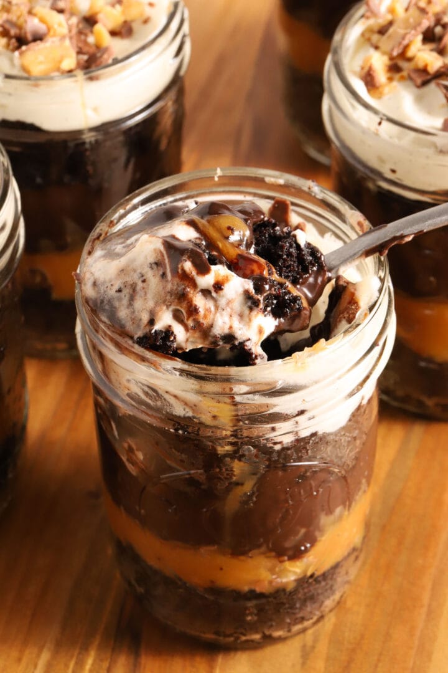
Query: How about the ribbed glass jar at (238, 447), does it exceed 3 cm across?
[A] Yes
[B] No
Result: A
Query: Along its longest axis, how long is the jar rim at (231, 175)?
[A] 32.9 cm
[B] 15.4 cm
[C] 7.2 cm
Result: C
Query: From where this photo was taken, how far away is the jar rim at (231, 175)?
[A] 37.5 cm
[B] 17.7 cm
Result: A
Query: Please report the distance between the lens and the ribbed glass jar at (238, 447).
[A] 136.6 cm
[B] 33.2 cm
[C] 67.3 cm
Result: B
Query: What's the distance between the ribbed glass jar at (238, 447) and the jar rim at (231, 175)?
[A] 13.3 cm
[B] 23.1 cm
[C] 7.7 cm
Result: C
